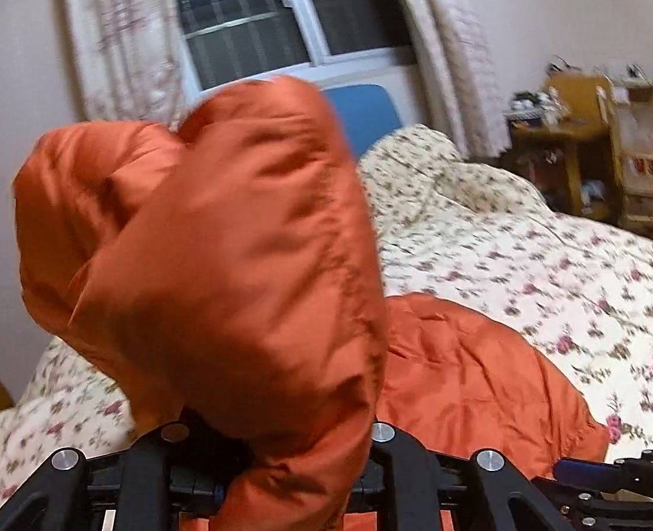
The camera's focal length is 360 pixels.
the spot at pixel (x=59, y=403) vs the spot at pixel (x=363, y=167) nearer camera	The spot at pixel (x=59, y=403).
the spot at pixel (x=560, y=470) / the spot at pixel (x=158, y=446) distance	24.1 cm.
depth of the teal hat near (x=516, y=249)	Not in view.
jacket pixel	(x=208, y=258)
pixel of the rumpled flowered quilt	(x=455, y=177)
